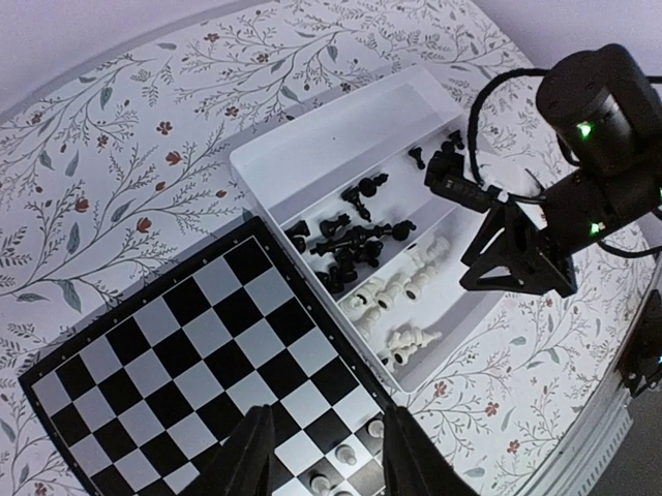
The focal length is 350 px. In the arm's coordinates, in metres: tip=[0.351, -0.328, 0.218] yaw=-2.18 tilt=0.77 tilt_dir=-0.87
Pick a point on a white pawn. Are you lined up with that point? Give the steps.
White pawn: at (385, 299)
Where the gripper would land if lowered vertically: (274, 373)
Gap right in the picture ≈ 0.098 m
Gap up in the picture ≈ 0.065 m
Picture right, in the arm's axes = (cos(yaw), sin(yaw)) = (cos(-2.18), sin(-2.18)) = (-0.572, -0.820)
Picture up, in the arm's axes = (-sin(yaw), cos(yaw)) = (0.820, -0.572)
Move = gap right · picture right + gap up · picture up = 0.098 · (-0.572, -0.820) + 0.065 · (0.820, -0.572) = (-0.003, -0.118) m
New position = tip + move = (0.351, -0.328) + (-0.003, -0.118) = (0.348, -0.446) m
Distance to move = √((-0.003)² + (-0.118)²) = 0.118 m
Lined up (within 0.02 m)? 0.118 ≥ 0.02, so no
